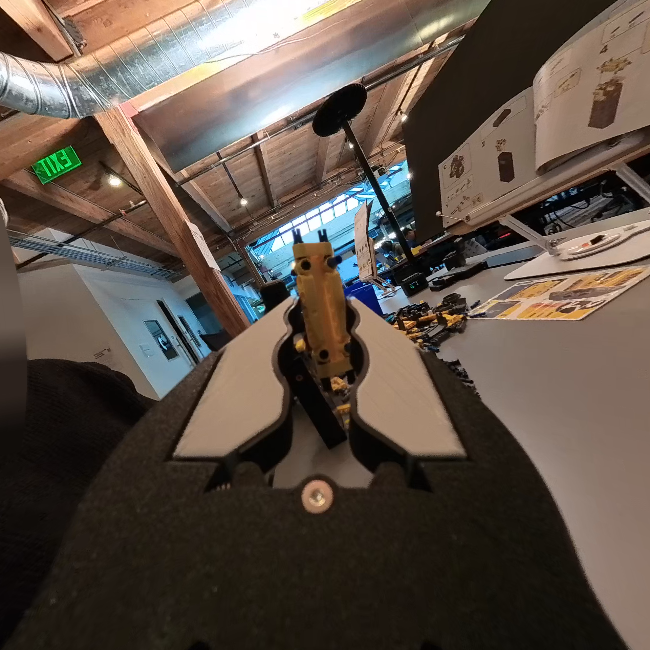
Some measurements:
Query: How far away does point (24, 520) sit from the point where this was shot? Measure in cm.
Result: 21.8 centimeters.
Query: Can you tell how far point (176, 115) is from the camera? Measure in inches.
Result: 89.9 inches.
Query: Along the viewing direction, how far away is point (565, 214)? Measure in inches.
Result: 135.2 inches.
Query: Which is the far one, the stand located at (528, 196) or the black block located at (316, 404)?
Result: The stand.
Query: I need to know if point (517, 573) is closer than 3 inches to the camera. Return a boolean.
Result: True
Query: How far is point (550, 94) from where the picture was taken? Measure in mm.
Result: 326 millimeters.
